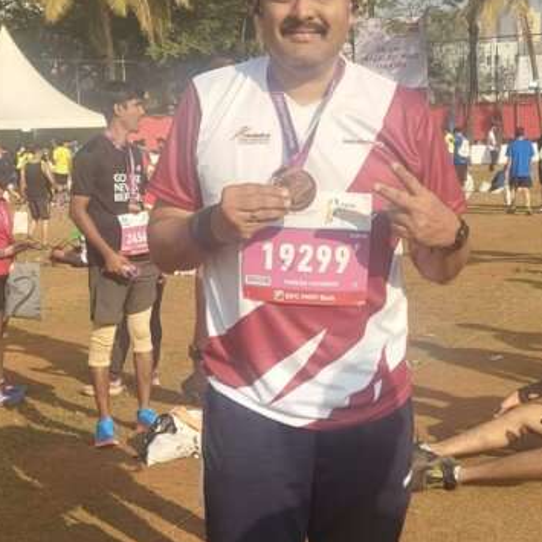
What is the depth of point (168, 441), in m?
5.504
